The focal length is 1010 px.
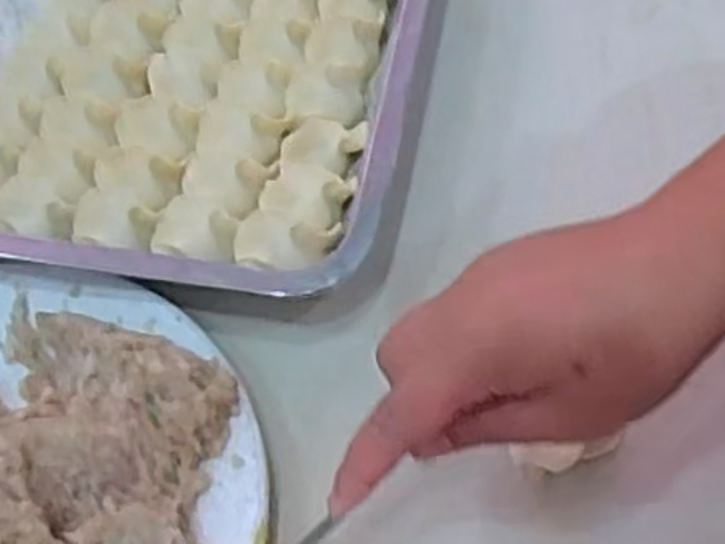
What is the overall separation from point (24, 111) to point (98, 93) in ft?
0.118

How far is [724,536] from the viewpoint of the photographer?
386 mm

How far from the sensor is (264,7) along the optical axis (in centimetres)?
51.5

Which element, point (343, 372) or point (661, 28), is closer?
point (343, 372)

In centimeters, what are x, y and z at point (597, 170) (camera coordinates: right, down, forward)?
(11.1, -4.8, 47.7)

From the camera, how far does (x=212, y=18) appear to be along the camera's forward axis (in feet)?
1.688

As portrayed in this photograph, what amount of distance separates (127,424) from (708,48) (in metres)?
0.336

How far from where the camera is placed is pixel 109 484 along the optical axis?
387 mm

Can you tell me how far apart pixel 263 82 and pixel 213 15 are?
61 millimetres

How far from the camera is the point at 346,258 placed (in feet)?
1.365

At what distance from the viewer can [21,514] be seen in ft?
1.202

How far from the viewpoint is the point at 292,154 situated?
0.461 metres

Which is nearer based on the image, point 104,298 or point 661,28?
point 104,298

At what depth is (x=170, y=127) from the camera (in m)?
0.480

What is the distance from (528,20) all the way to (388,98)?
0.115 m

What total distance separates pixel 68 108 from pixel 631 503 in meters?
0.312

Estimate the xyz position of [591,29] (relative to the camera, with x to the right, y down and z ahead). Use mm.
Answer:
(117, -124, 516)

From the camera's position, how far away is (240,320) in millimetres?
447

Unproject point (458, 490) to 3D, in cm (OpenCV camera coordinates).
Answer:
(3.8, 8.8, 40.3)

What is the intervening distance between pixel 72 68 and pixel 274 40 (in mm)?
100
